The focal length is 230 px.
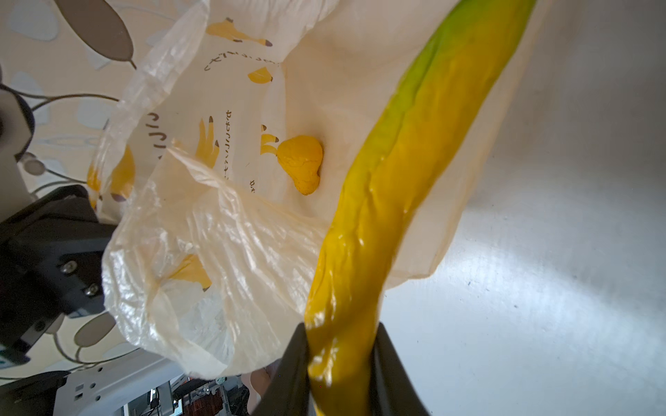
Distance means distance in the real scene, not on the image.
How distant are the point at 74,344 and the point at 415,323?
73.1 centimetres

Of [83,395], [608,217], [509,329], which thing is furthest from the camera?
[83,395]

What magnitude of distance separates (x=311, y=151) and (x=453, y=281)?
22.3 cm

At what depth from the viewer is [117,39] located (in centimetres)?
48.7

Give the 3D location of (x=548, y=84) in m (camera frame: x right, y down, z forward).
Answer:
(0.121, -0.064, 0.135)

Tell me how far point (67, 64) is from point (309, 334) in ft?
2.339

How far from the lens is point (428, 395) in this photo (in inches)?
9.51

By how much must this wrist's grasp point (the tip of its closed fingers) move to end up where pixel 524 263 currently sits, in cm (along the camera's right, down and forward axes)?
(12.4, -1.2, 6.3)

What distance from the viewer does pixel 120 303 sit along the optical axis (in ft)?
0.429

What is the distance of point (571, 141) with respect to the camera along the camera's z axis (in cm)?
13.1

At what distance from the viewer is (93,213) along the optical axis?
0.155 m

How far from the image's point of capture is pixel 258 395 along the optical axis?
0.063 meters

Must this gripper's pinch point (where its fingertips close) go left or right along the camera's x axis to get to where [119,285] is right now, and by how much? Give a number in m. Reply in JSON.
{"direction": "left", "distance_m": 0.120}

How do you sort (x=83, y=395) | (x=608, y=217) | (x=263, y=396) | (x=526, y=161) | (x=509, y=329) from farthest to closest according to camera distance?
(x=83, y=395) → (x=509, y=329) → (x=526, y=161) → (x=608, y=217) → (x=263, y=396)

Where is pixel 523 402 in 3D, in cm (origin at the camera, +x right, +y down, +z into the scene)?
(13.2, 13.6, 16.9)

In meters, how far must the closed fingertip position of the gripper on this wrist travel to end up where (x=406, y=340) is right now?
0.201

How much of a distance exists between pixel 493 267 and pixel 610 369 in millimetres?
71

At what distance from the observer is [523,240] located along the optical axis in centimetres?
15.6

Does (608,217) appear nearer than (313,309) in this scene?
No

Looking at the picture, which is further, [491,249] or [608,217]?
[491,249]

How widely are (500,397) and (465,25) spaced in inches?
9.44

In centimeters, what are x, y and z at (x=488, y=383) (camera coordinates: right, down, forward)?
(11.9, 13.7, 18.8)

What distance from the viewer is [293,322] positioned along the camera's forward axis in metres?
0.126

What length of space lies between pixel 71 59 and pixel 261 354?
677 millimetres

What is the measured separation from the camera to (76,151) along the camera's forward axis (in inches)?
19.13

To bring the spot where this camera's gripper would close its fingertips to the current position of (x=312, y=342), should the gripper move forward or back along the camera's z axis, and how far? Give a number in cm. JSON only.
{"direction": "back", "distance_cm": 2.3}
